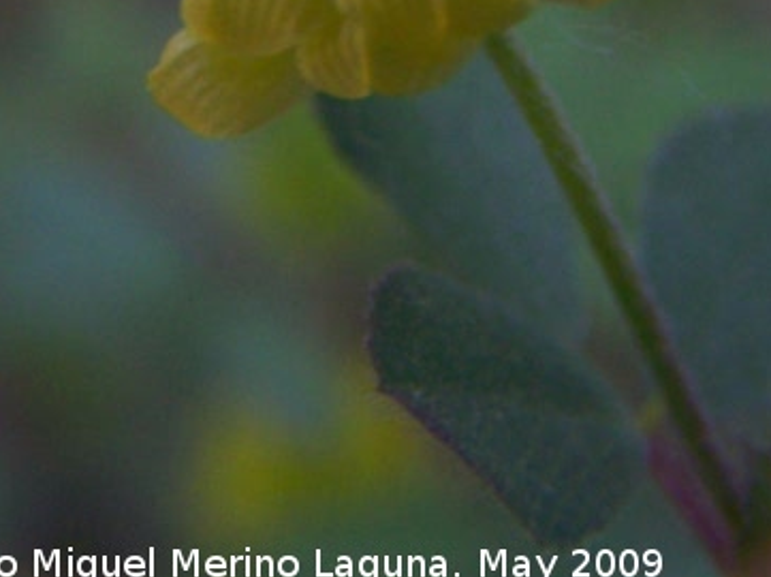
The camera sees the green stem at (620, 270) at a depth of 4.8 cm.
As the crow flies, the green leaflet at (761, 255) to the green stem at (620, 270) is 1.1 cm.
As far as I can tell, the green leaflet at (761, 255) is 5.8 cm from the camera.
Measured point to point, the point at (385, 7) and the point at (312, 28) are 0.2 cm apart.
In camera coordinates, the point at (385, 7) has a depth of 4.3 cm.
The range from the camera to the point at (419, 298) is 4.7 cm.
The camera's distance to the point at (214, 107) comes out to 4.6 cm.
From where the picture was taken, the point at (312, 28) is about 4.5 cm away.
